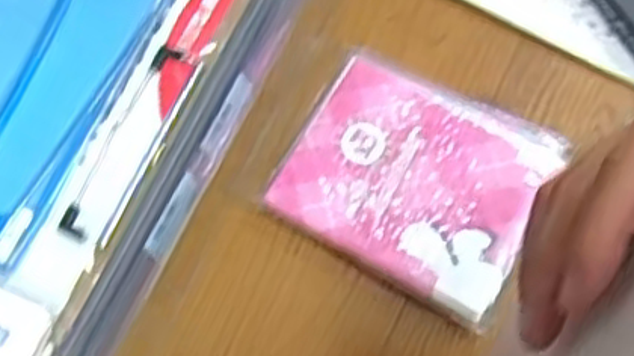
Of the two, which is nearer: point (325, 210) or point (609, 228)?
point (609, 228)

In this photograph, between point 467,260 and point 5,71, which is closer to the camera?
point 5,71

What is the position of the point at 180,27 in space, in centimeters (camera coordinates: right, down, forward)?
(-7.3, -8.1, 50.2)

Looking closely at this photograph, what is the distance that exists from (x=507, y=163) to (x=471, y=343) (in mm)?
114

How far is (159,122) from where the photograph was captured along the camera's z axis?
48.6 centimetres

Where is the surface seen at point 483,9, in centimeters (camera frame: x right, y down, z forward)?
(11.2, -11.3, 63.3)

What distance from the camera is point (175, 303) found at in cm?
57.9

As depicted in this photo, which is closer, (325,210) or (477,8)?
(325,210)

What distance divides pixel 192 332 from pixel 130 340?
38 millimetres

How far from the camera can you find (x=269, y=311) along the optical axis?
583mm

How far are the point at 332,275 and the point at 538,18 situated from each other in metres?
0.222

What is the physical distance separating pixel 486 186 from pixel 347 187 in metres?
0.086

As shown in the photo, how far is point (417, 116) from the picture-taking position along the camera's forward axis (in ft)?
1.953

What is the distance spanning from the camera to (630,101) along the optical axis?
618 mm

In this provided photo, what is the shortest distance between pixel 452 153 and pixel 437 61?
0.261 feet

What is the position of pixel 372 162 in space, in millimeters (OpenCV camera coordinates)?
(35, -10, 585)

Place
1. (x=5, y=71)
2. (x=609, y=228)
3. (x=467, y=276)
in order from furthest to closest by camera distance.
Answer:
(x=467, y=276) → (x=5, y=71) → (x=609, y=228)

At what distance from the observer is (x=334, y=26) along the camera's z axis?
24.74 inches

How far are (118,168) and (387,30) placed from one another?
0.236 meters

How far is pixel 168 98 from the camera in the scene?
0.490 meters

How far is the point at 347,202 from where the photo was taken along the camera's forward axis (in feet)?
1.883

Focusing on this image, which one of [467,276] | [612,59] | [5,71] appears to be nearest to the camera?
[5,71]

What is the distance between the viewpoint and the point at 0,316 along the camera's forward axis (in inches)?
17.01
